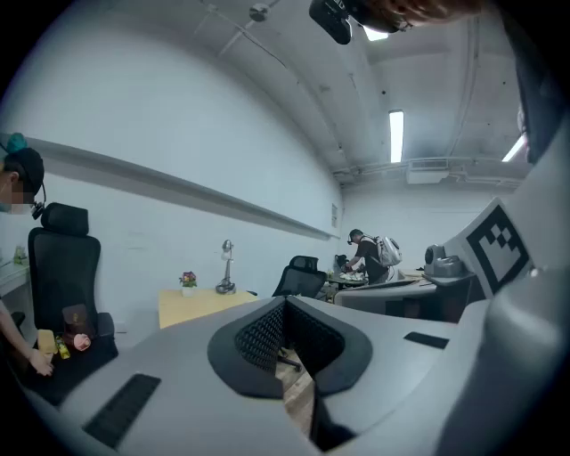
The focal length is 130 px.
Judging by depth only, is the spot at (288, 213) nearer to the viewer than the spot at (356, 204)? yes
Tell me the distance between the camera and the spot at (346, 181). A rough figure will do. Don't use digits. three hundred eighty centimetres
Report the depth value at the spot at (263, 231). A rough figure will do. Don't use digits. one hundred sixty centimetres
